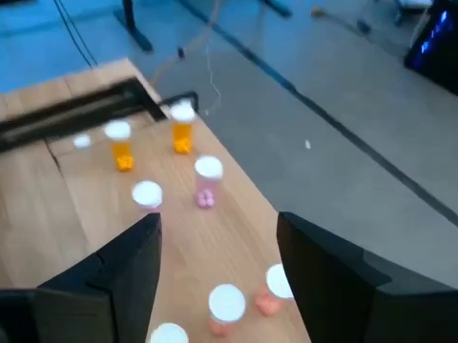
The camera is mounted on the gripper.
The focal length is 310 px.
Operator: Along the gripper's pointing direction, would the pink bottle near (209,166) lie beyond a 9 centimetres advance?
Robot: yes
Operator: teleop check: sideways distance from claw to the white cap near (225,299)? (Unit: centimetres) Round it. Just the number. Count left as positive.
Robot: -1
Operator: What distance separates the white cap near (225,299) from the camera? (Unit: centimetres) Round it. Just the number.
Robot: 22
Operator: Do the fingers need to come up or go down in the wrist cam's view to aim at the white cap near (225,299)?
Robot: down
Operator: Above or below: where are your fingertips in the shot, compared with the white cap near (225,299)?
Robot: above
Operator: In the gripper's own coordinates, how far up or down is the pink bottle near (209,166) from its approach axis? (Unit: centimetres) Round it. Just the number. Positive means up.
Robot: -5
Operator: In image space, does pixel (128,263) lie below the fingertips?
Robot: yes
